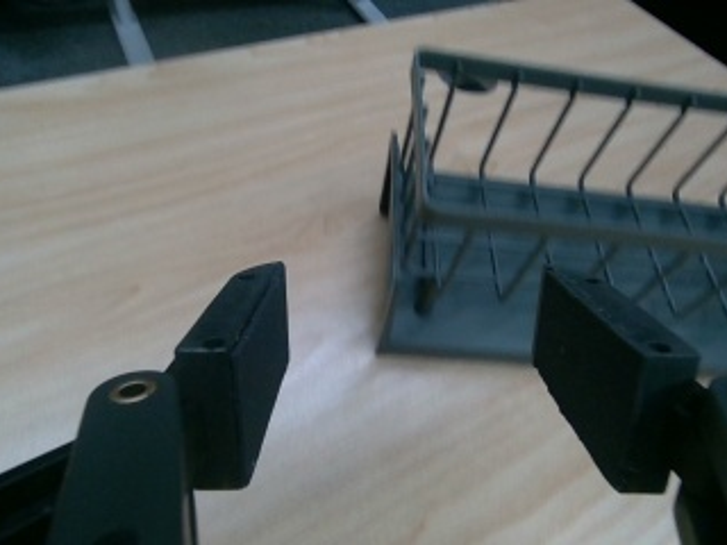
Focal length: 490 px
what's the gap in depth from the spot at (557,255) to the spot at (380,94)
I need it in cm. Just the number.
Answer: 9.8
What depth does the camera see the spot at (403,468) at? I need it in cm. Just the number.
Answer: 20.9
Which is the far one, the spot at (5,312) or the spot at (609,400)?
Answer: spot at (5,312)
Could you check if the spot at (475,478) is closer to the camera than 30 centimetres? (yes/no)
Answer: Yes
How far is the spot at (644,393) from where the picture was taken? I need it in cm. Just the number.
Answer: 6.8
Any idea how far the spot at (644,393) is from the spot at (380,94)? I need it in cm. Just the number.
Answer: 32.4
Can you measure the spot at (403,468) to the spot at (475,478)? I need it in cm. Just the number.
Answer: 3.2
